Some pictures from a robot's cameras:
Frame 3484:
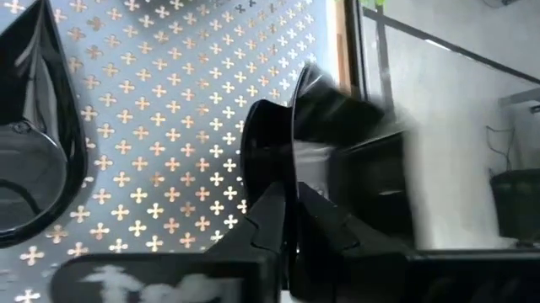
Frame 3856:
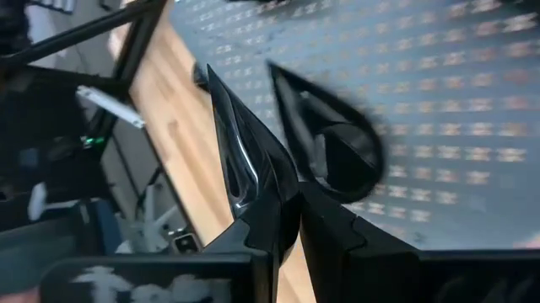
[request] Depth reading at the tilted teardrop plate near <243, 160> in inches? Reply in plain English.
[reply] In camera coordinates, the tilted teardrop plate near <243, 160> has a depth of 4.7 inches.
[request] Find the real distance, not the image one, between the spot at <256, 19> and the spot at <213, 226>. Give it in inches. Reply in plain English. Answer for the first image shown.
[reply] Taking depth into account, the spot at <256, 19> and the spot at <213, 226> are 5.4 inches apart.
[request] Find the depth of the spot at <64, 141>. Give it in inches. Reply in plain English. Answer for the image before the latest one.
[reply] The camera depth at the spot at <64, 141> is 4.5 inches.
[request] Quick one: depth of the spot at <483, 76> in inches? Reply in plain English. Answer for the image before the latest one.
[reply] The distance from the camera to the spot at <483, 76> is 85.6 inches.
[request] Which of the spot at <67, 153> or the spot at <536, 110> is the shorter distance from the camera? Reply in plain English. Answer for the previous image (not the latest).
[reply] Of the spot at <67, 153> and the spot at <536, 110>, the one in front from the camera's view is the spot at <67, 153>.
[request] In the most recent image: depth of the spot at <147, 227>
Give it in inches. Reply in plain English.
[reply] The spot at <147, 227> has a depth from the camera of 83.5 inches.
